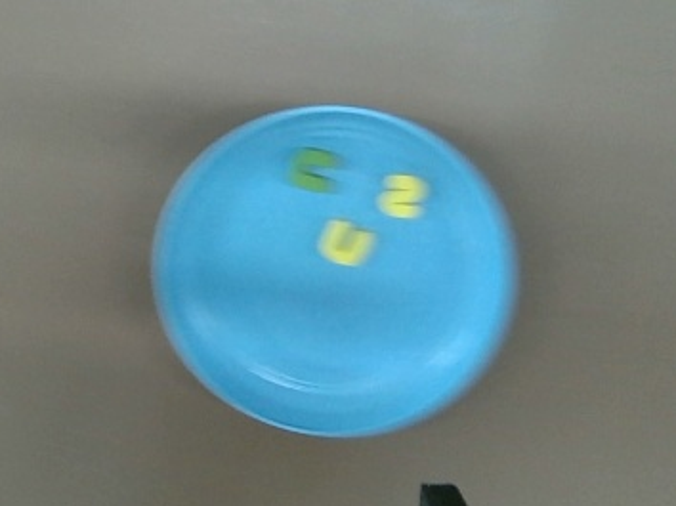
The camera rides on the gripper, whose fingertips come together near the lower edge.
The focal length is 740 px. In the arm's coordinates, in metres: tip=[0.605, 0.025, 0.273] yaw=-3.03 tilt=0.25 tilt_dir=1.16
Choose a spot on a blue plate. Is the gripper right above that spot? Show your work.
Blue plate: at (335, 258)
Spot straight below the gripper: (290, 187)
Gap right in the picture ≈ 0.026 m
Gap up in the picture ≈ -0.042 m
Picture right, in the arm's axes = (cos(yaw), sin(yaw)) = (cos(-3.03), sin(-3.03)) = (-0.994, -0.111)
Picture up, in the arm's axes = (-sin(yaw), cos(yaw)) = (0.111, -0.994)
Move = gap right × picture right + gap up × picture up = 0.026 × (-0.994, -0.111) + (-0.042) × (0.111, -0.994) = (-0.031, 0.039) m
New position = tip + move = (0.605, 0.025) + (-0.031, 0.039) = (0.574, 0.064) m
Length of the move = √((-0.031)² + 0.039²) = 0.050 m
Lined up (within 0.02 m)? 0.050 ≥ 0.02, so no
